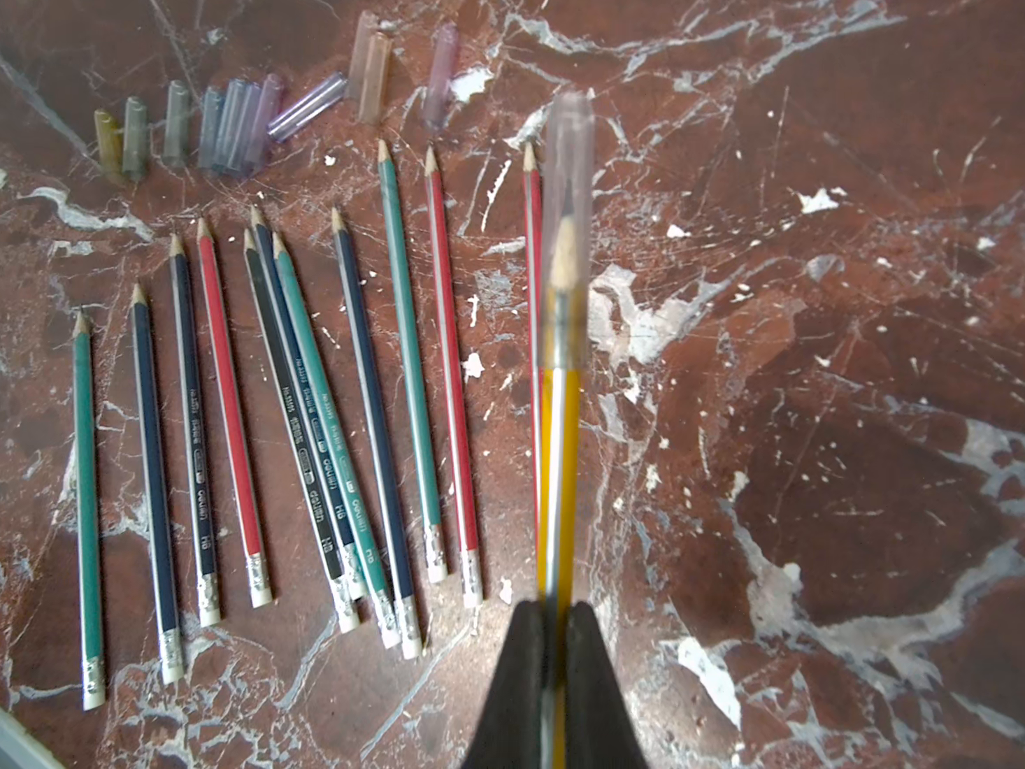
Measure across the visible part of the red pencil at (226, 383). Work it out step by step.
Actual size ≈ 17.8 cm
Edges: (200, 221), (263, 605)
Size in pixels = √((263 - 200)² + (605 - 221)²) = 389 px
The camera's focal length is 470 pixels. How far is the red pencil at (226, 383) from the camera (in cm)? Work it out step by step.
Depth = focal length × actual size / size in pixels = 470 × 17.8 / 389 = 21.5 cm
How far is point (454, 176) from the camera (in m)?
0.214
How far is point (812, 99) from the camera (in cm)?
17.8
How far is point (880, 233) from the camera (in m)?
0.164
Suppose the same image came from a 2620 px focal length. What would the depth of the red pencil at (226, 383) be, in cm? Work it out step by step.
Depth = focal length × actual size / size in pixels = 2620 × 17.8 / 389 = 119.9 cm
